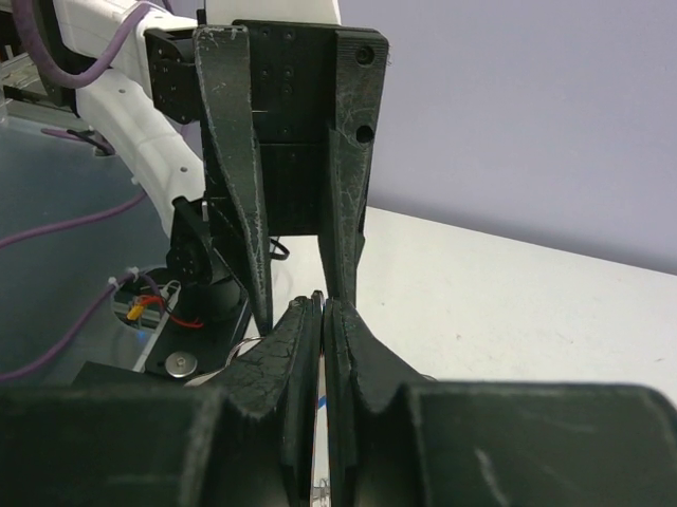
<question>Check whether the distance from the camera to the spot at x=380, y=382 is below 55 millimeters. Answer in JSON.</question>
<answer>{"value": false}</answer>
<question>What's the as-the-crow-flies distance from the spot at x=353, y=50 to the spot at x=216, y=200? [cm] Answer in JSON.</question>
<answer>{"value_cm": 8.7}</answer>
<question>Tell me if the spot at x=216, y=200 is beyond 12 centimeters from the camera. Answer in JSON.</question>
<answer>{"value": true}</answer>
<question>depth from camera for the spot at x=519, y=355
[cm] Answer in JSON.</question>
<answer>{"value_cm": 54.7}</answer>
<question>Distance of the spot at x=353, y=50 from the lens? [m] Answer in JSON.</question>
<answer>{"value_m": 0.184}</answer>
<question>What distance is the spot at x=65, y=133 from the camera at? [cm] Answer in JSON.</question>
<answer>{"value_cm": 69.5}</answer>
